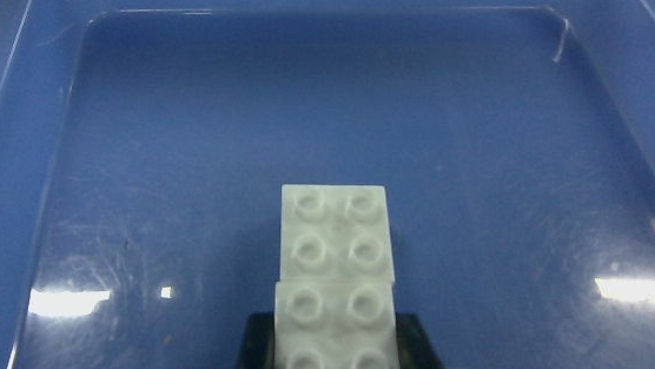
[request] How far above or below the gripper's pointing line does the blue tray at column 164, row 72 sit in the in-hand camera? Report lengths in mm.
[reply] Jog 83 mm up.
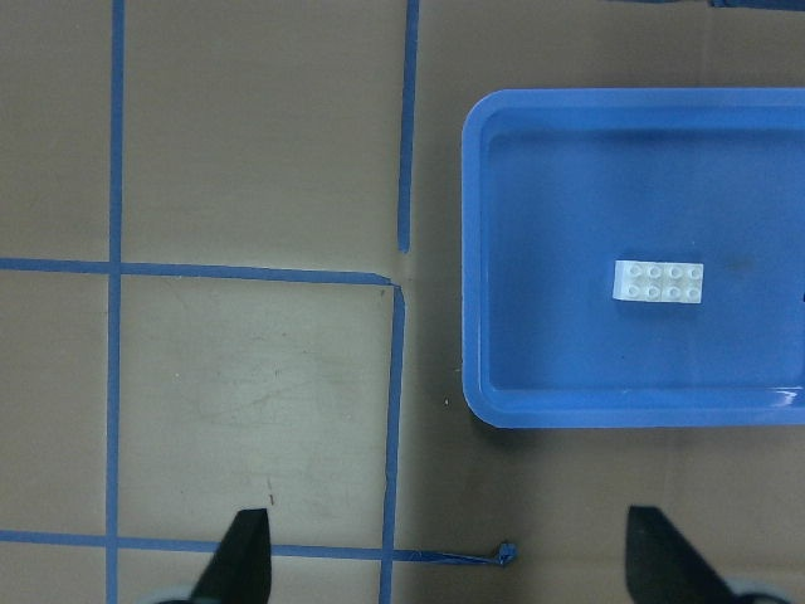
[request] How far above or below the gripper's pointing line does the blue tray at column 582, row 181 sit in the in-hand camera? Report lengths in mm.
[reply] Jog 122 mm up.
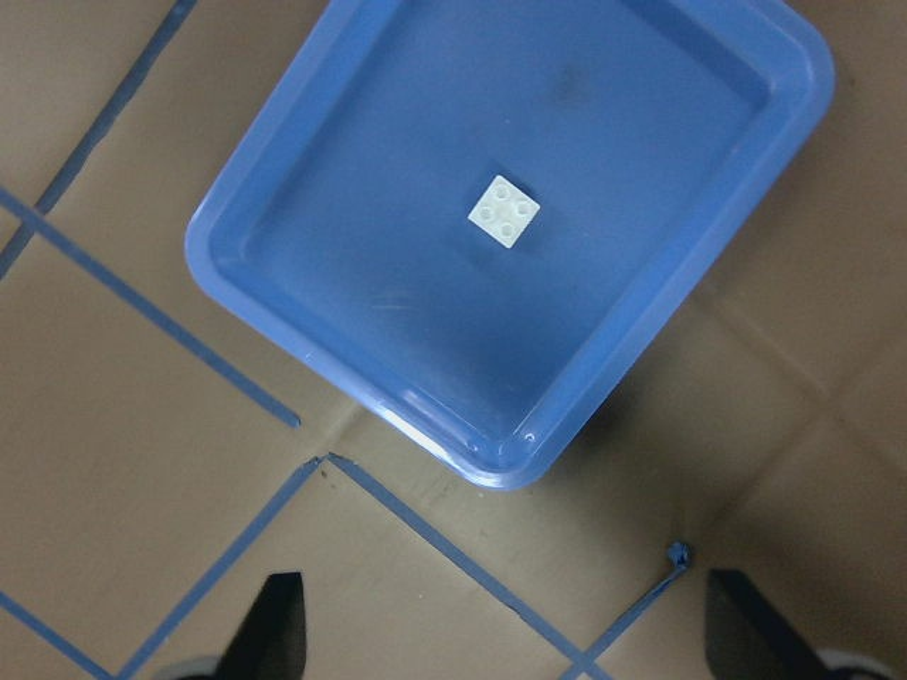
[request] How far above or below the gripper's pointing line does the blue tray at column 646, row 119 sit in the in-hand camera? Report lengths in mm.
[reply] Jog 167 mm up.
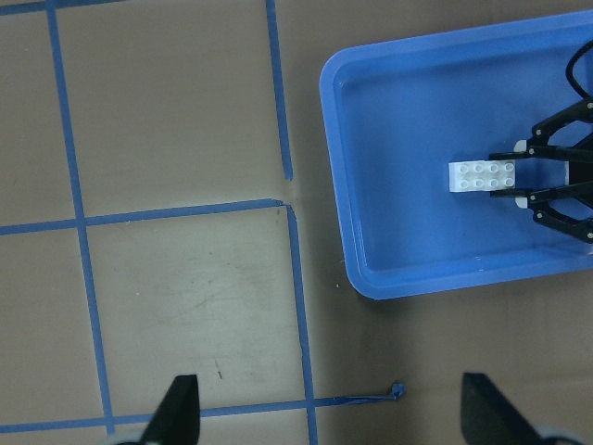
[request] How far above or below the gripper's pointing line does the blue tray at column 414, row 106 sit in the in-hand camera? Report lengths in mm.
[reply] Jog 151 mm up.
